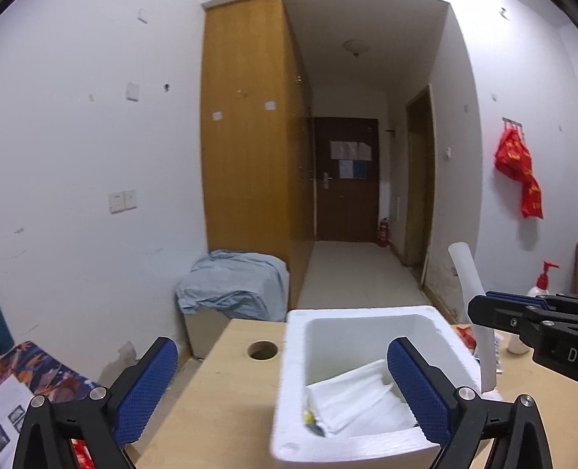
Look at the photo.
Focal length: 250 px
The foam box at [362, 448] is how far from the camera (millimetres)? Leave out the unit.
102

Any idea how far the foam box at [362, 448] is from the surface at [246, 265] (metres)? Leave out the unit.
1.452

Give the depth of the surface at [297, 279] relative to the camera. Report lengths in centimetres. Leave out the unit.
204.4

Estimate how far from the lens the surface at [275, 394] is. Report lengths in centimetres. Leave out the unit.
32.6

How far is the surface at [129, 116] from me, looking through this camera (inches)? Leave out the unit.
35.6

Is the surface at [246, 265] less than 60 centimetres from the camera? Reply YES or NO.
NO

